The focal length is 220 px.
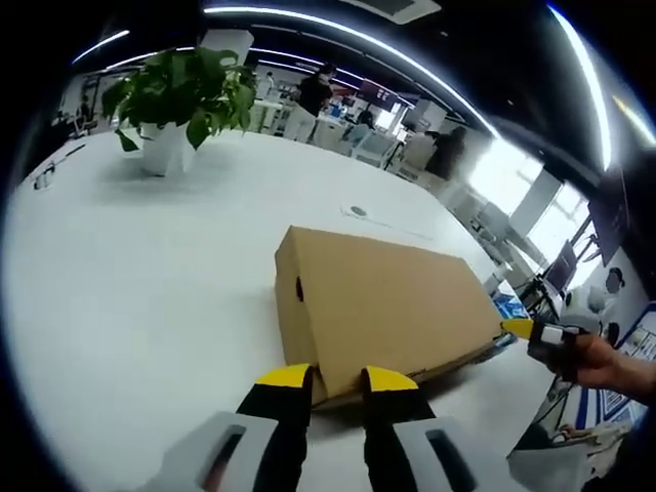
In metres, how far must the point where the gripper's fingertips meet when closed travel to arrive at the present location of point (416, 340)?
0.067

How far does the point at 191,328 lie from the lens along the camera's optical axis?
0.176 metres

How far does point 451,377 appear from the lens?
0.253 m

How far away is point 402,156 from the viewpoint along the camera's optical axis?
276.6 cm

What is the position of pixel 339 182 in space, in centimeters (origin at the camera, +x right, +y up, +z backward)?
(0.6, 24.9, -60.9)

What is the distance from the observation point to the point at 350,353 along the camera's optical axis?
0.124m

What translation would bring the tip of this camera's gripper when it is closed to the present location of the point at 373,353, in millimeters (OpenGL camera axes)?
(25, -4, -5)

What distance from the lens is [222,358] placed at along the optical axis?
17.2 centimetres

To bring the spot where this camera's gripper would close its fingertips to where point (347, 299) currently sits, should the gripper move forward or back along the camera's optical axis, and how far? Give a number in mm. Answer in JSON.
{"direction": "forward", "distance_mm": 28}

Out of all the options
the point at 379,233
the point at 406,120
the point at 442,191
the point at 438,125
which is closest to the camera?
the point at 379,233

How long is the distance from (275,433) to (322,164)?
0.756 meters

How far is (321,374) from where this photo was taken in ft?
0.359

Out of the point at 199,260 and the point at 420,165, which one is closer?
the point at 199,260

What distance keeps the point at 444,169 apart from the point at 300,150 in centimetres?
277.5

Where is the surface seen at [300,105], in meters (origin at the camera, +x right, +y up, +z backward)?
(-0.418, 1.833, -1.923)

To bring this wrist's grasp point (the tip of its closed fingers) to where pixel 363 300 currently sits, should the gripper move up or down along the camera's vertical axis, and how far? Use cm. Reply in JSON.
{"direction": "up", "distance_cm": 2.5}

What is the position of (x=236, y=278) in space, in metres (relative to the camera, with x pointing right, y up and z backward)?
(-0.124, -0.014, -0.243)

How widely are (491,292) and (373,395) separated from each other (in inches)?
18.62

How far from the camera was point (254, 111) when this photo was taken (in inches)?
81.85

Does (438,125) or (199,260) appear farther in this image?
(438,125)

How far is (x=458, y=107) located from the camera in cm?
325.0

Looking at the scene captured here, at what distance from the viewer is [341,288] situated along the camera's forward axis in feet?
0.516

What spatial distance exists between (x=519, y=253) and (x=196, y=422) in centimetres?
238.4

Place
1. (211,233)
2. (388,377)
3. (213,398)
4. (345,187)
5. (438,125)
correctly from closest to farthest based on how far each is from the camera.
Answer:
(388,377) → (213,398) → (211,233) → (345,187) → (438,125)

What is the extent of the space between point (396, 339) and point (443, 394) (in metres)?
0.178

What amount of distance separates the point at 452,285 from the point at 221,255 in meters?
0.290

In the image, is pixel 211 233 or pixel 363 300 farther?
pixel 211 233
